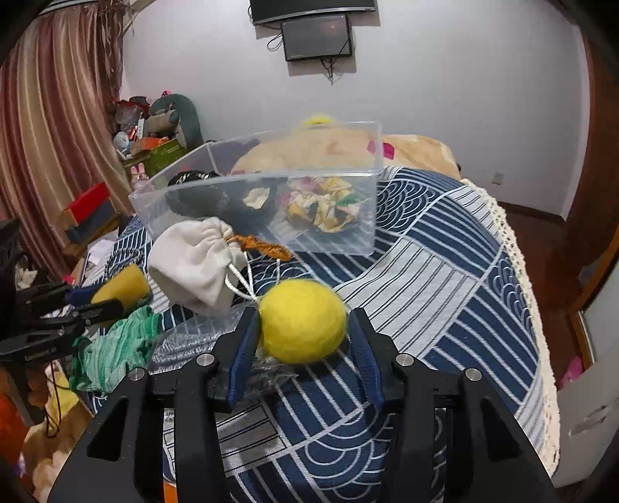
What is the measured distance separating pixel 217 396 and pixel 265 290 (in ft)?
0.37

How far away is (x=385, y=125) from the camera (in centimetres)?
125.0

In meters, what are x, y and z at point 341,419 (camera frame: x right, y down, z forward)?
(0.020, 0.082, 0.100)

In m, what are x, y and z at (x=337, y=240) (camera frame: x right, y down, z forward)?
(0.026, -0.012, 0.177)

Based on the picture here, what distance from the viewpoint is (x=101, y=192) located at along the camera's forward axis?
0.81 meters

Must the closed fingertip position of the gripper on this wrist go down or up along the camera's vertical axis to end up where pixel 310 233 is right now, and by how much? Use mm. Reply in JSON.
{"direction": "up", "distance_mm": 54}

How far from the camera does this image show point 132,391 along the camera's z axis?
0.176 feet

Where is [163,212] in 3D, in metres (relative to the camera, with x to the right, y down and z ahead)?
(-0.141, -0.045, 0.210)

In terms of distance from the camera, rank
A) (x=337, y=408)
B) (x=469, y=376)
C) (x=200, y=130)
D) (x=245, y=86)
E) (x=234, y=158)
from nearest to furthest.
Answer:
(x=469, y=376)
(x=337, y=408)
(x=234, y=158)
(x=245, y=86)
(x=200, y=130)

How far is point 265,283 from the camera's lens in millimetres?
178

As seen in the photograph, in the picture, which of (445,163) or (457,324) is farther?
(445,163)

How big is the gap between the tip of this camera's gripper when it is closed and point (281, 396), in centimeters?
4.3

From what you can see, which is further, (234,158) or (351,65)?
(351,65)

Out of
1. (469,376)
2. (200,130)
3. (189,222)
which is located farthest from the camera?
(200,130)

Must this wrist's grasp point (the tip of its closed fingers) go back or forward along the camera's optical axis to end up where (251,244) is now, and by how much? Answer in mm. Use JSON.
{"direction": "forward", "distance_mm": 46}

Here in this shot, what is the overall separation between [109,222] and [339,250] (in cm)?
120.6

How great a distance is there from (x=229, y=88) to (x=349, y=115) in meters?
0.83

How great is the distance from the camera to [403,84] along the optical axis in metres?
1.03

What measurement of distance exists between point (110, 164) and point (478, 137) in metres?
2.53

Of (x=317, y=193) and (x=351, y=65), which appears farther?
(x=351, y=65)

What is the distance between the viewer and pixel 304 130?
0.27 metres

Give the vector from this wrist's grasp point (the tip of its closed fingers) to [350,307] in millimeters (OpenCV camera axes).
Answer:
(30, -4, 21)

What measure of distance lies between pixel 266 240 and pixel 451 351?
0.526 ft

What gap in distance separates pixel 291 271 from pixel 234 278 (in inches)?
1.88

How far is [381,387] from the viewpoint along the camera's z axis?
0.07 metres

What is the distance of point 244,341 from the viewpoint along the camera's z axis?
0.292 ft

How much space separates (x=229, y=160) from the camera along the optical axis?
12.79 inches
